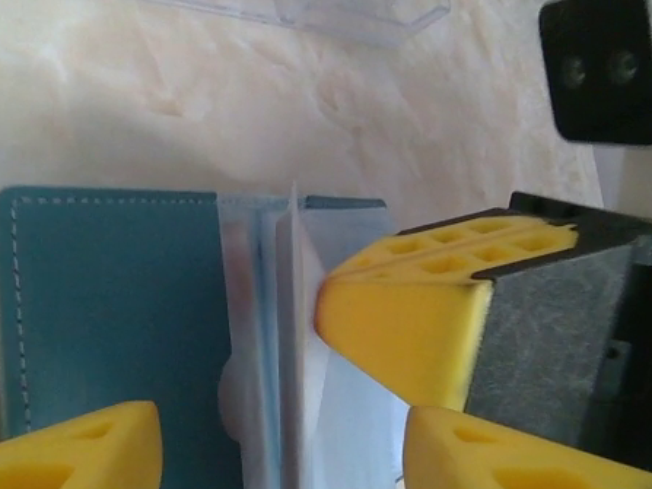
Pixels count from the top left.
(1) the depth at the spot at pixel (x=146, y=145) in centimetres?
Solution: Roughly 14.8 cm.
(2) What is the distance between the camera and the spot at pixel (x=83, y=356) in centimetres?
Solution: Roughly 10.9 cm.
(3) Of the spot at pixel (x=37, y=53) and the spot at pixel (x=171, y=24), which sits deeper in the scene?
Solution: The spot at pixel (x=171, y=24), it's more distant.
